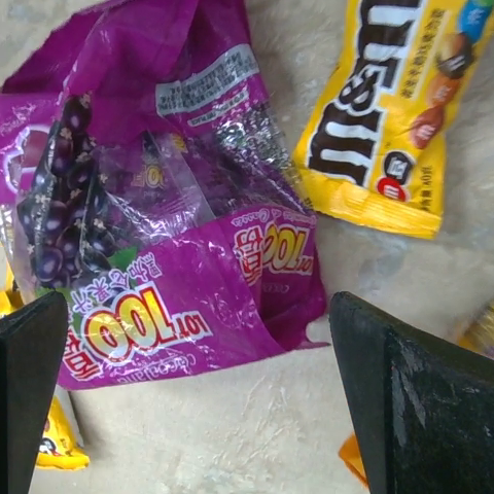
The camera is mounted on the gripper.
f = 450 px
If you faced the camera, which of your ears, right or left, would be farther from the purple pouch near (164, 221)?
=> Left.
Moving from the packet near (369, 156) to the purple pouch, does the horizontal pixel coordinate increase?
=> No.
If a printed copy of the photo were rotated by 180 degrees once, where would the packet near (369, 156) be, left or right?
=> Left.
